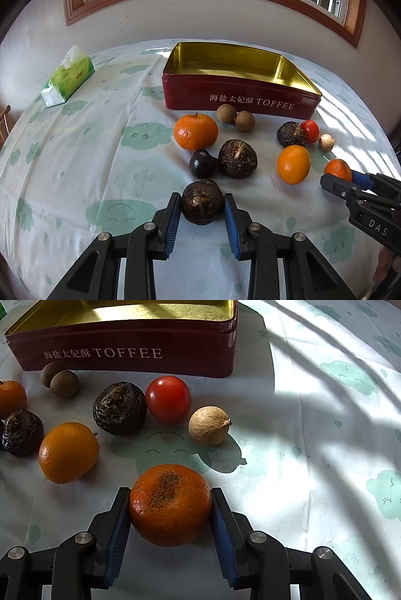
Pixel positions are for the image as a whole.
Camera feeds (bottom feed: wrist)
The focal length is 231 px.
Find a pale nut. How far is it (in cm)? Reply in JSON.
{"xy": [209, 425], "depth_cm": 13.1}
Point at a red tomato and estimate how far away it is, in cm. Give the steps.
Position in the image: (168, 398)
Endpoints: (168, 375), (168, 423)
Span in the image = 423 − 375 = 48 px
True span ≈ 3.1 cm
Distance from the camera = focal length × true span ÷ span in the image = 231 × 3.1 ÷ 48 = 14.9 cm
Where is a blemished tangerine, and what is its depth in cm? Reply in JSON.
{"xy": [171, 505], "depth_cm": 9.5}
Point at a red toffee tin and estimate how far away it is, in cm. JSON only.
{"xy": [126, 357], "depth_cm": 17.9}
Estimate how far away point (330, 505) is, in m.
0.113
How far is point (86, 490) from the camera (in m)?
0.138
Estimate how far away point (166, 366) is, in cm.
17.9
